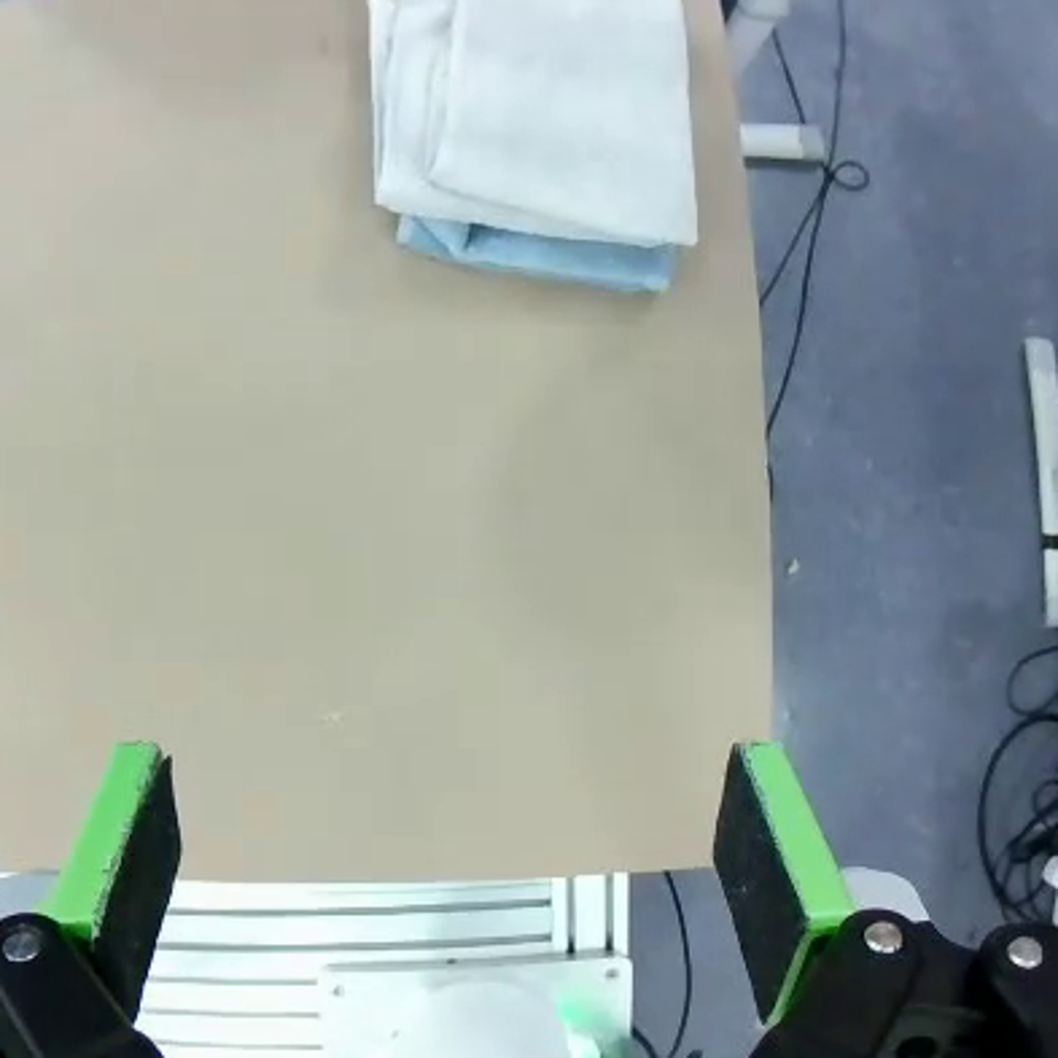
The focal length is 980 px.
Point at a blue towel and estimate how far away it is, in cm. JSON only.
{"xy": [539, 257], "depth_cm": 56.3}
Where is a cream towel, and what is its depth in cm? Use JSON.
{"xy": [539, 92], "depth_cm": 55.0}
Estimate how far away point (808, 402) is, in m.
1.47
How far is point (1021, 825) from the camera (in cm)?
144.1
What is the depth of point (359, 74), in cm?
58.7
